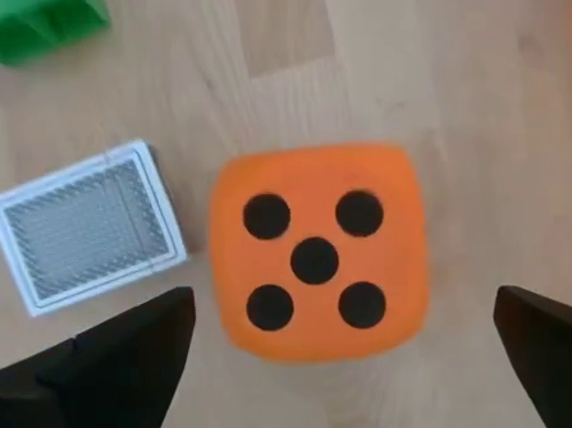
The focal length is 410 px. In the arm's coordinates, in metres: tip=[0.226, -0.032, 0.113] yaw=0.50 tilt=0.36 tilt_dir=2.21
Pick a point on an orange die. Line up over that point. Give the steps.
Orange die: at (320, 249)
Going straight down, the gripper lands at: (339, 284)
Gap right in the image ≈ -0.007 m
Gap up in the image ≈ 0.013 m
Image right, in the arm's axes = (cos(yaw), sin(yaw)) = (cos(0.50), sin(0.50)) = (0.878, 0.479)
Image up, in the arm's axes = (-sin(yaw), cos(yaw)) = (-0.479, 0.878)
Move = gap right · image right + gap up · image up = -0.007 · (0.878, 0.479) + 0.013 · (-0.479, 0.878) = (-0.012, 0.008) m
New position = tip + move = (0.226, -0.032) + (-0.012, 0.008) = (0.214, -0.024) m
Length of the move = √((-0.012)² + 0.008²) = 0.014 m
Lined up before moving (within 0.02 m)? 0.014 < 0.02, so yes
